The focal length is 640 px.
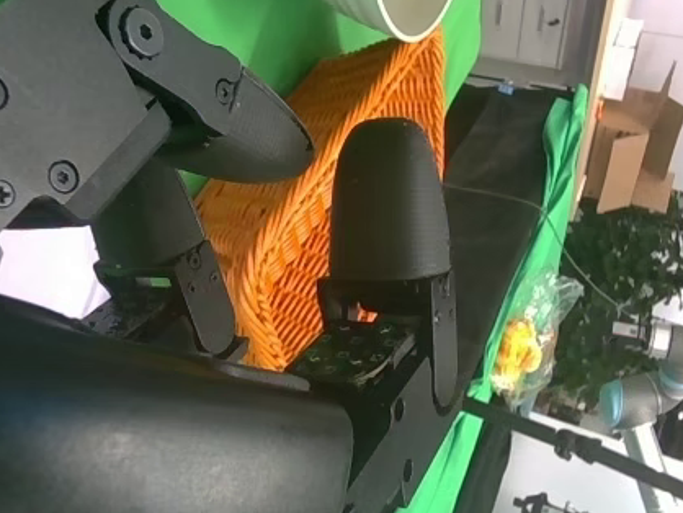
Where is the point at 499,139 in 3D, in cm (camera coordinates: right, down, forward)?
(32.5, -24.0, 129.9)

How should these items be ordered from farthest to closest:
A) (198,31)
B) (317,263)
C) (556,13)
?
1. (556,13)
2. (317,263)
3. (198,31)

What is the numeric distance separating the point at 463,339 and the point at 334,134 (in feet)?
2.37

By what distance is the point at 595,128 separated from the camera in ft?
7.23

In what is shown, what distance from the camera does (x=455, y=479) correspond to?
3.417ft

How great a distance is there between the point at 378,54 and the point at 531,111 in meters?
0.97

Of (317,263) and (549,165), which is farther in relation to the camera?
(549,165)

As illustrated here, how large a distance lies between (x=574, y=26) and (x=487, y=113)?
99.3 centimetres

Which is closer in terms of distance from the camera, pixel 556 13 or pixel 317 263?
pixel 317 263

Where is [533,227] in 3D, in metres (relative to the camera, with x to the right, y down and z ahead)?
(0.356, -0.053, 1.166)

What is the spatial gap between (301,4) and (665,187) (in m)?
2.32

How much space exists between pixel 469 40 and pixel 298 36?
427 mm

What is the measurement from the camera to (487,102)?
4.468ft

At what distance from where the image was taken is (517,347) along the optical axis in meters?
1.12

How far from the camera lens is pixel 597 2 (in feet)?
6.60

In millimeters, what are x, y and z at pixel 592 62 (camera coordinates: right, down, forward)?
(854, -660, 2131)

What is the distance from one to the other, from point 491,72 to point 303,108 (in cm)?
202.9

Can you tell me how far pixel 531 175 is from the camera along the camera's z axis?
1238 millimetres

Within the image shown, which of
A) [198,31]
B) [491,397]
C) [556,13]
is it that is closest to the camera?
[198,31]

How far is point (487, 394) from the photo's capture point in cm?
111.5

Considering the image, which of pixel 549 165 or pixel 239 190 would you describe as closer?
pixel 239 190

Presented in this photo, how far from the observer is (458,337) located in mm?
1045

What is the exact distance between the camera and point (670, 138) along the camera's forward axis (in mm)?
2232
